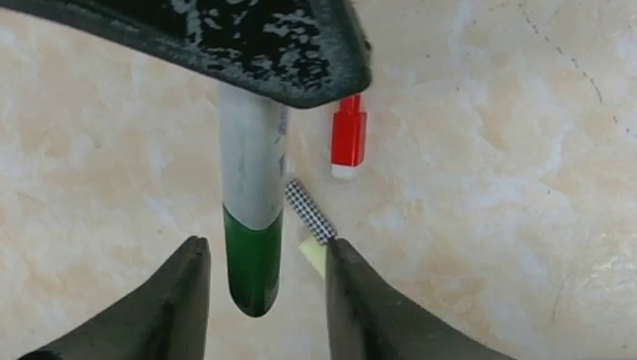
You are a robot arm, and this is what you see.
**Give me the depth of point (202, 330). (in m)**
Around 0.122 m

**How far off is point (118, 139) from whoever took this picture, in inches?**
Around 12.6 in

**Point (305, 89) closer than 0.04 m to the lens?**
No

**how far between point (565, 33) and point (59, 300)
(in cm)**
Around 34.4 cm

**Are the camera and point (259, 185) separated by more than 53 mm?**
Yes

